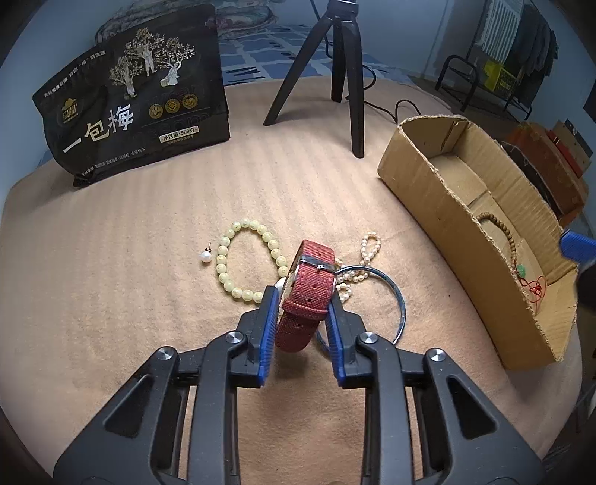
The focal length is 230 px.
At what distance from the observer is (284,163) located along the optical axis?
22.2 centimetres

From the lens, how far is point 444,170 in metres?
0.231

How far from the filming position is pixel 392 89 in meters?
0.363

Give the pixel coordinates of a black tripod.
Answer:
(343, 67)

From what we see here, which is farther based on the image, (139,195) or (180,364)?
(139,195)

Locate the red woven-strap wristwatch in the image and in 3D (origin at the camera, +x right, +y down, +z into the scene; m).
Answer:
[307, 287], at (0.004, 0.024, 0.104)

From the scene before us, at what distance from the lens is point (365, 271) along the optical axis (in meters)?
0.163

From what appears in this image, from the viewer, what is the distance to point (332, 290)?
105 mm

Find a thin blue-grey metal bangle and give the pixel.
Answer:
(399, 299)

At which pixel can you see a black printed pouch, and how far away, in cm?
[138, 108], 17.2 cm

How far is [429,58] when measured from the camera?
4.138 feet

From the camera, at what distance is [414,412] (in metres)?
0.111

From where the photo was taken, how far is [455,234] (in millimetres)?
148

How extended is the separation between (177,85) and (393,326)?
0.950 feet

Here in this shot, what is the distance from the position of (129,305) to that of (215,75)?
22.4 cm

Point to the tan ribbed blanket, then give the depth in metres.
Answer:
(130, 284), 0.146 metres

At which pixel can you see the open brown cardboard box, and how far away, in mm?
[440,194], 144 mm

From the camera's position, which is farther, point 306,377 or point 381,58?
point 381,58

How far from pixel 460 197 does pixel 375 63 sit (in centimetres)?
53.9

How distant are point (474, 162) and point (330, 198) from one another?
0.732ft

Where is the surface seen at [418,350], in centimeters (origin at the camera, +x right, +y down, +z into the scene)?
(8.7, 8.4, 13.5)

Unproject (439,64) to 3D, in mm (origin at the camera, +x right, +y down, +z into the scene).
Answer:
(1239, -1495, 1301)

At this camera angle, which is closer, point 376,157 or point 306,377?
point 306,377
